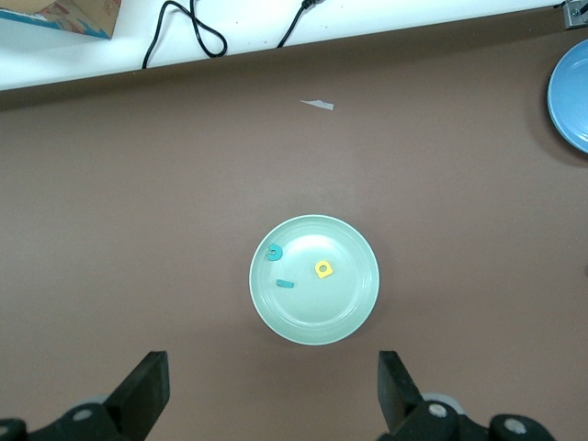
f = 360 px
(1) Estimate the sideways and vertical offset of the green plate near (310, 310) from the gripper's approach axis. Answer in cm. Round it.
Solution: right: 3 centimetres, down: 11 centimetres
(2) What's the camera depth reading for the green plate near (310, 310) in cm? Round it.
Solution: about 56 centimetres
